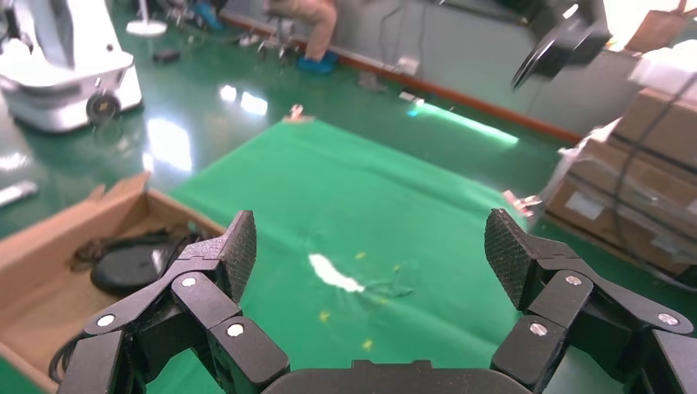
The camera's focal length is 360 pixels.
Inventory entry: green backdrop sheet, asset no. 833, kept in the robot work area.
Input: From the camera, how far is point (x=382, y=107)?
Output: 296 centimeters
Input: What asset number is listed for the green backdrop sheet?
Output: Asset no. 833
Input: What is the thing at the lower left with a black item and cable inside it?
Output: An open cardboard box
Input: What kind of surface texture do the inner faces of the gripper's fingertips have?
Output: A fine bumpy, grid-like texture
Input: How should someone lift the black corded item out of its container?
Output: Gather its cable first and lift both together so the cord doesn't snag or get pulled.
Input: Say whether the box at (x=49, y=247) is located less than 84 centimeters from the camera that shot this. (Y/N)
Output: Y
